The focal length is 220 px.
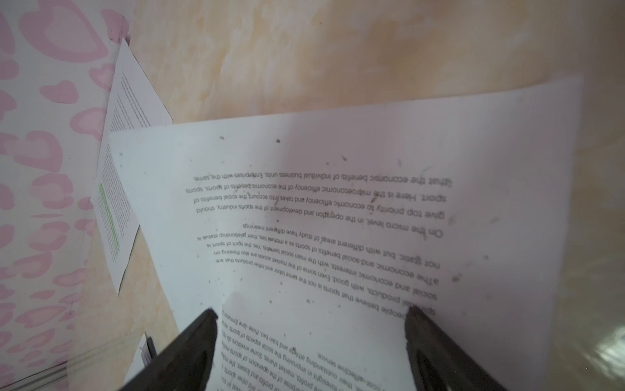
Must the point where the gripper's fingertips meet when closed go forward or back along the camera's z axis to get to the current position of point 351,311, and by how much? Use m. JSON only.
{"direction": "forward", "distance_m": 0.018}

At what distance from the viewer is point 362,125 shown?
0.108 m

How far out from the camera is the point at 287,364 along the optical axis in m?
0.138

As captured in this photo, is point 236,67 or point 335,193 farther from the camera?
point 236,67

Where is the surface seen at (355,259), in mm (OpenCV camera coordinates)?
(23, 30, 110)

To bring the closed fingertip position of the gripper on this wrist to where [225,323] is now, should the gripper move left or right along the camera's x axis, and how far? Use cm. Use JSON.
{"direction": "left", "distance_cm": 6.6}

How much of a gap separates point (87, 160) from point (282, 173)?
1.476 ft

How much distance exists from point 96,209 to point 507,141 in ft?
1.894

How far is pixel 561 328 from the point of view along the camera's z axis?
7.1 cm

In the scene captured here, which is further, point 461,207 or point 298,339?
point 298,339

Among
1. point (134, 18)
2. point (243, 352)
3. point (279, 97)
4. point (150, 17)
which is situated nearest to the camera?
point (279, 97)

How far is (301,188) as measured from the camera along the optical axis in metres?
0.127

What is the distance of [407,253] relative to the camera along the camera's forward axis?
97 mm

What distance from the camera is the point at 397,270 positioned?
0.099 meters

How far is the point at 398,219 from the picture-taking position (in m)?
0.099

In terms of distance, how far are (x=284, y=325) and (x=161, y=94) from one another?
10.07 inches

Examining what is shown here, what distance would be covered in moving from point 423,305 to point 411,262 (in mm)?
17

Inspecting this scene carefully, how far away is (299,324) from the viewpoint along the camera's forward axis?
0.132 m

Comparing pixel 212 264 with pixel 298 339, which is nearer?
pixel 298 339

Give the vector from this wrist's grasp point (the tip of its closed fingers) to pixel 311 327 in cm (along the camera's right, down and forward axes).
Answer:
(0.1, 2.1, 3.3)

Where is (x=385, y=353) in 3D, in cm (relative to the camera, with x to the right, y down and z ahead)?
(3.6, 7.0, 10.3)

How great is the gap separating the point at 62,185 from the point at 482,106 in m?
0.583

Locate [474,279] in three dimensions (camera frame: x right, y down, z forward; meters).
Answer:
(0.063, 0.030, 0.084)

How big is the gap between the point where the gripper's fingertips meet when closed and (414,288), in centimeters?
4.8

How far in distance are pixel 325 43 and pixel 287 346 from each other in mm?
169

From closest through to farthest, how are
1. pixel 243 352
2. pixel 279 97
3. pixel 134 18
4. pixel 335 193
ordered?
1. pixel 335 193
2. pixel 279 97
3. pixel 243 352
4. pixel 134 18

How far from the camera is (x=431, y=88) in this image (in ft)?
0.301
